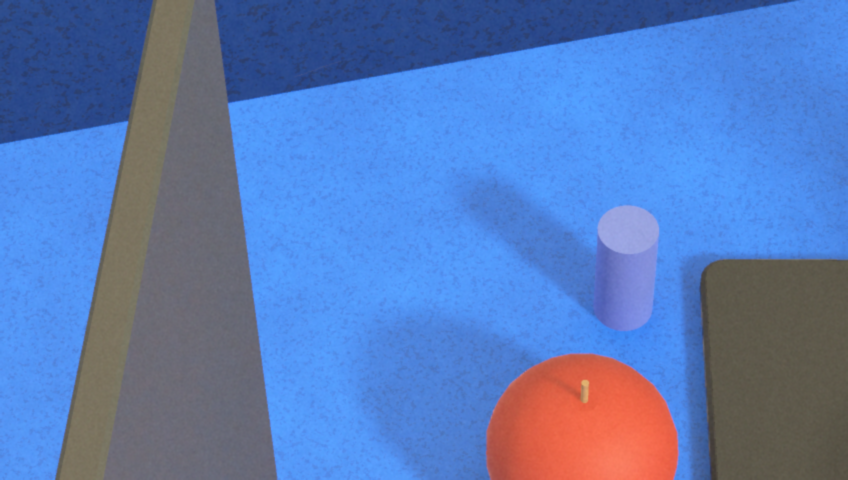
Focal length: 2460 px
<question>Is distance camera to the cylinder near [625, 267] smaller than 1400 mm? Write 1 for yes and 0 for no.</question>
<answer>1</answer>
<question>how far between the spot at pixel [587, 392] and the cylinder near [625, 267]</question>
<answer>79 mm</answer>
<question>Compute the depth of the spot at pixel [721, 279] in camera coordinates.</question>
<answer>917 mm</answer>
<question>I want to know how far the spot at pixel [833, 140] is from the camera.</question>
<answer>968 mm</answer>
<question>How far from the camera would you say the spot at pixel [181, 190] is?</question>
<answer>468 mm</answer>
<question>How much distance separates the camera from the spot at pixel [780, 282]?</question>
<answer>916 mm</answer>
